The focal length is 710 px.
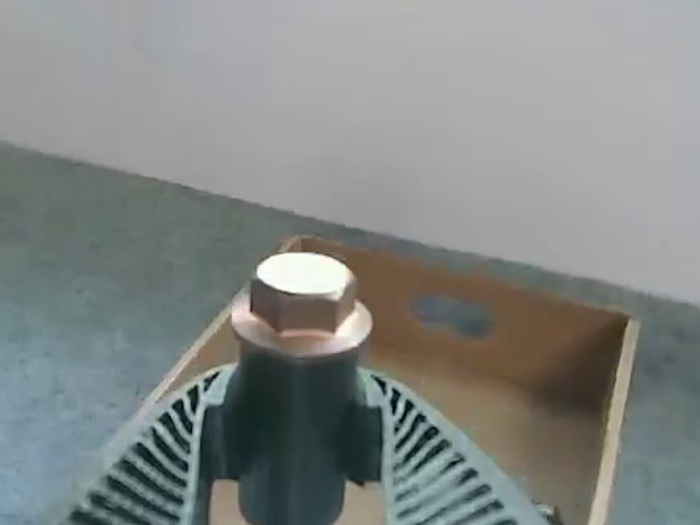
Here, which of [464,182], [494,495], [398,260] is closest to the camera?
[494,495]

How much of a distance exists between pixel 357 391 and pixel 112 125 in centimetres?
52.7

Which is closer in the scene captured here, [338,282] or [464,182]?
[338,282]

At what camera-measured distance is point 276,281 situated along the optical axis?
10.8 cm

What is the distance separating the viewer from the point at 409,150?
0.46 meters

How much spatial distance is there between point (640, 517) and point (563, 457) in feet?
0.14

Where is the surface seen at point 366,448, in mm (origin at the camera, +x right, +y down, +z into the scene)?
(3, 30, 115)

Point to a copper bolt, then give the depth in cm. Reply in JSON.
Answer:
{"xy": [300, 298], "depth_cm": 10.5}

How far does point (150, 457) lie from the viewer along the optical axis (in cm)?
10.1

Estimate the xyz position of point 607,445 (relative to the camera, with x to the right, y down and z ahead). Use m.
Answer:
(0.102, 0.072, 0.278)

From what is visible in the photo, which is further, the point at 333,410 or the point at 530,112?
the point at 530,112

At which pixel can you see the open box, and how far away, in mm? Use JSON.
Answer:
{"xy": [530, 349], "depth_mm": 366}

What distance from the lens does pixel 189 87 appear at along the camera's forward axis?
522 mm

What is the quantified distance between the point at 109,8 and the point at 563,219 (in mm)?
352

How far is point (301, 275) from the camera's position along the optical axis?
0.360ft

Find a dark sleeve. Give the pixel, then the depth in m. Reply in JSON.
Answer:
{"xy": [290, 465], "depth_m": 0.115}

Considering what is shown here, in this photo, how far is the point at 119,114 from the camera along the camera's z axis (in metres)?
0.58

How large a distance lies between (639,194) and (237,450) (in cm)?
34.8

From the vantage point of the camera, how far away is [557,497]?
330 millimetres

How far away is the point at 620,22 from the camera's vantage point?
356 millimetres
